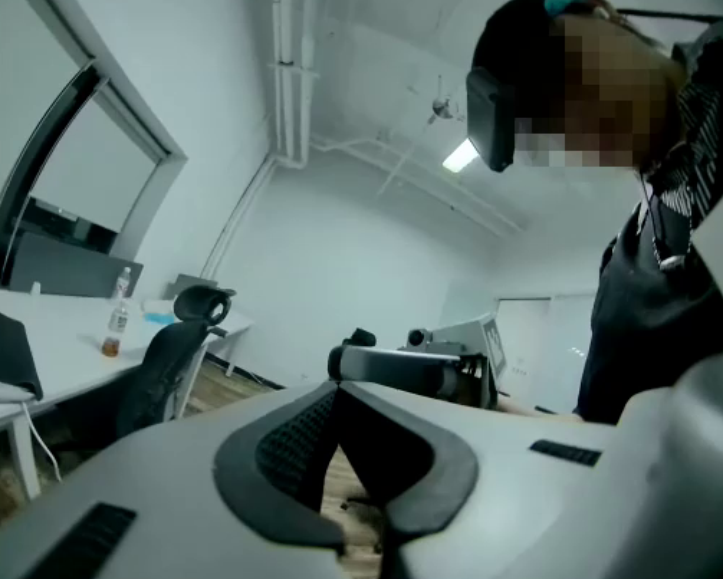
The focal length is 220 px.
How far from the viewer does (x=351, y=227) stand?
2.639 meters

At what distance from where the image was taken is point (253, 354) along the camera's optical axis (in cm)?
227.2

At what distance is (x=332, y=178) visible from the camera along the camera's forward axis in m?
2.598

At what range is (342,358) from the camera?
0.136 m

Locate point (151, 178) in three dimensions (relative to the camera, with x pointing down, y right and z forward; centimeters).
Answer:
(-70.4, -132.6, 91.5)

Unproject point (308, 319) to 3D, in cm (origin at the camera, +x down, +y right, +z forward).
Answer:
(35.5, -61.1, 245.8)

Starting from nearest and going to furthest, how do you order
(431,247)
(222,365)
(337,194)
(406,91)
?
(406,91) → (222,365) → (337,194) → (431,247)

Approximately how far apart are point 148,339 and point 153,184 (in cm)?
99.5

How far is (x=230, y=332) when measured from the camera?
4.916 ft

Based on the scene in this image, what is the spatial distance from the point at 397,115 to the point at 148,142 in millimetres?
2393

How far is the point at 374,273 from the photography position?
106.43 inches

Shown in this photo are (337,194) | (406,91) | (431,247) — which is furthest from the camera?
(431,247)

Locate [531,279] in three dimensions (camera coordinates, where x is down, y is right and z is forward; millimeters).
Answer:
(-112, 2365, 2685)

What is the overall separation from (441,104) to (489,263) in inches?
106.28

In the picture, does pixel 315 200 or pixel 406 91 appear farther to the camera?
pixel 315 200

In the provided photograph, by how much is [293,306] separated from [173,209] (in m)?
1.596

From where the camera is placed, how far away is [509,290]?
9.717 ft

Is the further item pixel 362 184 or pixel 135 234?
pixel 362 184

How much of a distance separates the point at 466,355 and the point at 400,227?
2820mm

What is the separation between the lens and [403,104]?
1876 millimetres

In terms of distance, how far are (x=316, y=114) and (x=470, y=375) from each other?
3.200 m

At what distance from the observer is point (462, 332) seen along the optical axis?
20.1 cm

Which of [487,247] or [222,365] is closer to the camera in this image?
[222,365]
